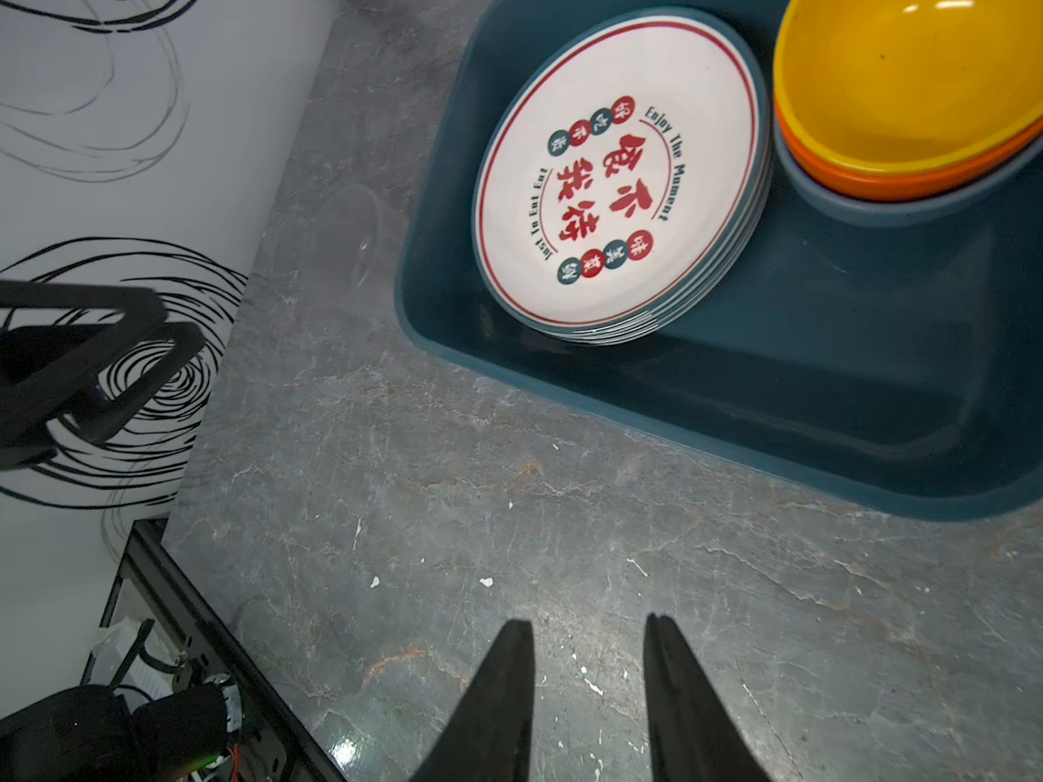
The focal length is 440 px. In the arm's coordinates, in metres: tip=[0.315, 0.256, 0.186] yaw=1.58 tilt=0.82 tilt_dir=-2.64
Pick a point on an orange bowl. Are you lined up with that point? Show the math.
Orange bowl: at (862, 186)
Going straight down, the gripper lands at: (720, 551)
Offset right in the image ≈ 0.082 m
Offset up in the image ≈ 0.150 m
Image right, in the arm's axes = (cos(yaw), sin(yaw)) = (cos(1.58), sin(1.58)) = (-0.009, 1.000)
Image up, in the arm's axes = (-sin(yaw), cos(yaw)) = (-1.000, -0.009)
Move = offset right × image right + offset up × image up = 0.082 × (-0.009, 1.000) + 0.150 × (-1.000, -0.009) = (-0.151, 0.081) m
New position = tip + move = (0.315, 0.256) + (-0.151, 0.081) = (0.164, 0.337) m
Distance to move = √((-0.151)² + 0.081²) = 0.171 m
Lined up (within 0.02 m)? 0.171 ≥ 0.02, so no
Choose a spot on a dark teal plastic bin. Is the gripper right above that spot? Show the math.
Dark teal plastic bin: at (906, 367)
Going straight down, the gripper lands at: (720, 551)
Offset right in the image ≈ 0.098 m
Offset up in the image ≈ 0.086 m
Image right, in the arm's axes = (cos(yaw), sin(yaw)) = (cos(1.58), sin(1.58)) = (-0.009, 1.000)
Image up, in the arm's axes = (-sin(yaw), cos(yaw)) = (-1.000, -0.009)
Move = offset right × image right + offset up × image up = 0.098 × (-0.009, 1.000) + 0.086 × (-1.000, -0.009) = (-0.087, 0.097) m
New position = tip + move = (0.315, 0.256) + (-0.087, 0.097) = (0.228, 0.353) m
Distance to move = √((-0.087)² + 0.097²) = 0.130 m
Lined up (within 0.02 m)? 0.130 ≥ 0.02, so no
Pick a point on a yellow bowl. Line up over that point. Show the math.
Yellow bowl: at (910, 85)
Going straight down, the gripper lands at: (720, 551)
Offset right in the image ≈ 0.109 m
Offset up in the image ≈ 0.200 m
Image right, in the arm's axes = (cos(yaw), sin(yaw)) = (cos(1.58), sin(1.58)) = (-0.009, 1.000)
Image up, in the arm's axes = (-sin(yaw), cos(yaw)) = (-1.000, -0.009)
Move = offset right × image right + offset up × image up = 0.109 × (-0.009, 1.000) + 0.200 × (-1.000, -0.009) = (-0.201, 0.107) m
New position = tip + move = (0.315, 0.256) + (-0.201, 0.107) = (0.114, 0.363) m
Distance to move = √((-0.201)² + 0.107²) = 0.228 m
Lined up already (within 0.02 m)? 0.228 ≥ 0.02, so no
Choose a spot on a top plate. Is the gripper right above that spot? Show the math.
Top plate: at (619, 164)
Going straight down, the gripper lands at: (720, 551)
Offset right in the image ≈ -0.041 m
Offset up in the image ≈ 0.226 m
Image right, in the arm's axes = (cos(yaw), sin(yaw)) = (cos(1.58), sin(1.58)) = (-0.009, 1.000)
Image up, in the arm's axes = (-sin(yaw), cos(yaw)) = (-1.000, -0.009)
Move = offset right × image right + offset up × image up = -0.041 × (-0.009, 1.000) + 0.226 × (-1.000, -0.009) = (-0.226, -0.043) m
New position = tip + move = (0.315, 0.256) + (-0.226, -0.043) = (0.089, 0.213) m
Distance to move = √((-0.226)² + (-0.043)²) = 0.230 m
Lined up (within 0.02 m)? 0.230 ≥ 0.02, so no
